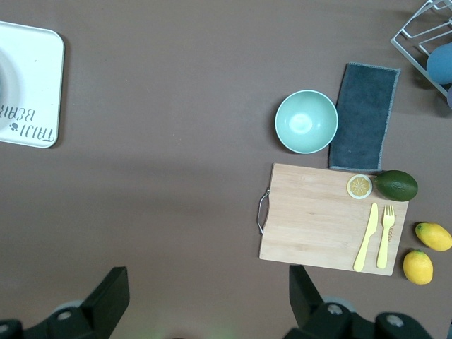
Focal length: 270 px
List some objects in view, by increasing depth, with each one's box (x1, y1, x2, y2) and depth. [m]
1. green avocado: [374, 170, 418, 201]; 0.573 m
2. white dish rack: [391, 0, 452, 96]; 0.588 m
3. teal bowl: [275, 90, 338, 154]; 0.611 m
4. dark blue cloth: [329, 63, 400, 172]; 0.611 m
5. white tray: [0, 21, 64, 148]; 0.614 m
6. yellow lemon: [415, 222, 452, 251]; 0.614 m
7. yellow lemon: [403, 250, 433, 285]; 0.624 m
8. lemon half: [347, 174, 372, 199]; 0.629 m
9. yellow fork: [377, 205, 395, 268]; 0.635 m
10. yellow knife: [353, 203, 378, 272]; 0.642 m
11. wooden cutting board: [259, 164, 408, 275]; 0.644 m

